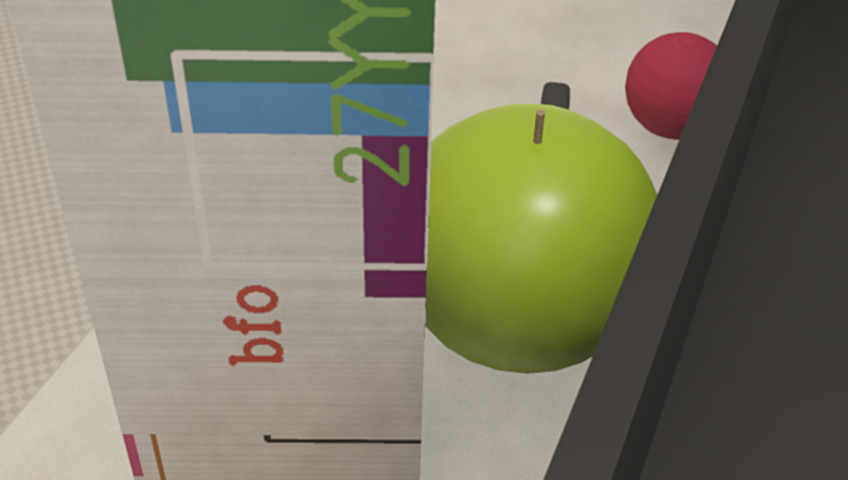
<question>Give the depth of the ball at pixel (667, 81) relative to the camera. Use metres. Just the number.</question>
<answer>0.421</answer>
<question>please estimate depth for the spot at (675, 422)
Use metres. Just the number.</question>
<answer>0.350</answer>
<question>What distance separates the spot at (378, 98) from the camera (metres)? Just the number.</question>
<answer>0.196</answer>
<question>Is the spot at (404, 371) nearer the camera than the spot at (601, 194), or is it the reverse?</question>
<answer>spot at (404, 371)</answer>
